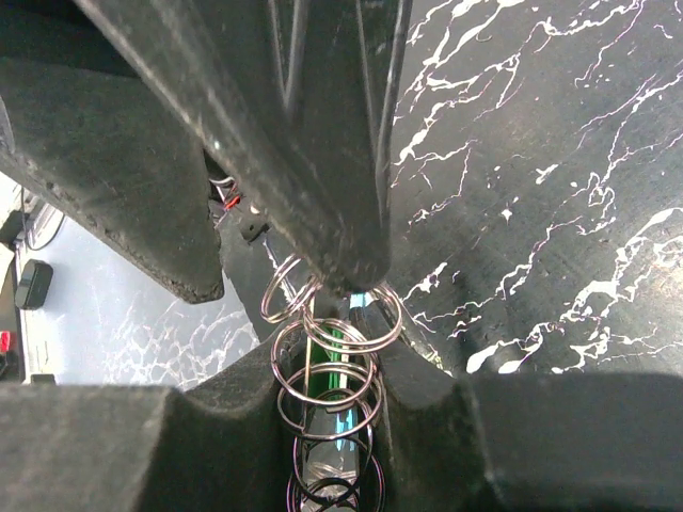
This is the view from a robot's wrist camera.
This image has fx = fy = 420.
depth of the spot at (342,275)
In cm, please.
7.4 centimetres
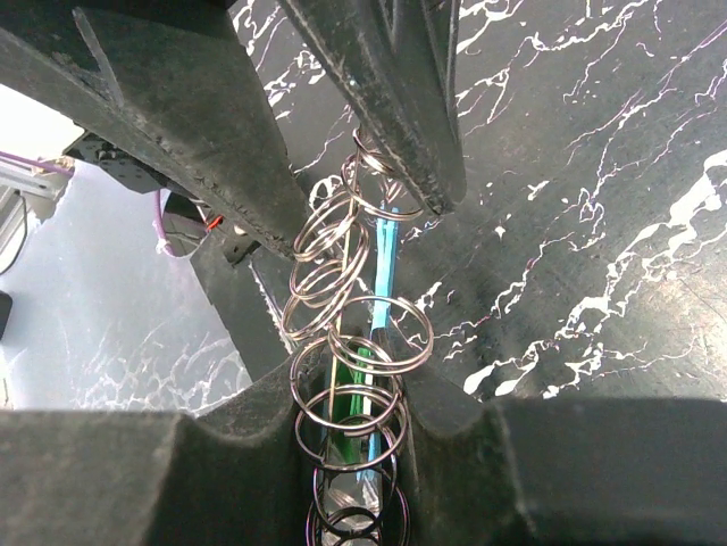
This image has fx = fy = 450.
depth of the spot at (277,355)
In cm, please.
37.1 centimetres
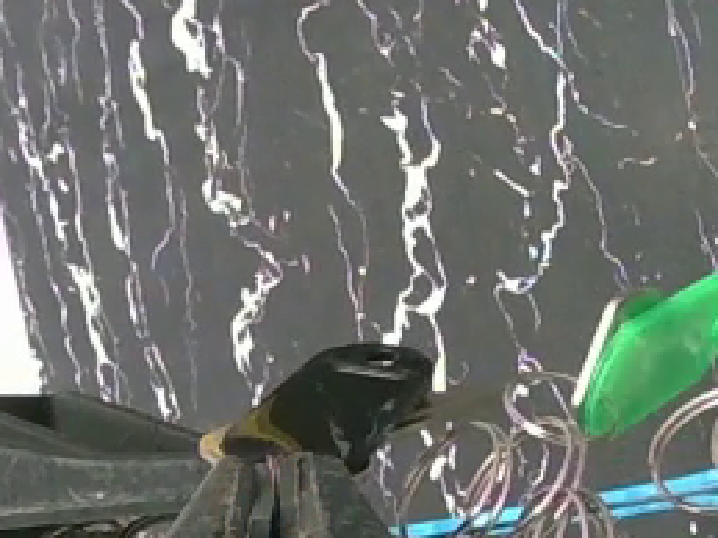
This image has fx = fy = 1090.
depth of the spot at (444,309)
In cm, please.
42.3 centimetres
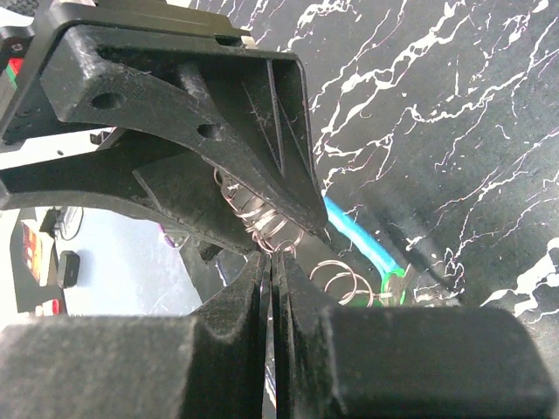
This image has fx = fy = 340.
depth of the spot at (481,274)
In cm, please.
24.1 centimetres
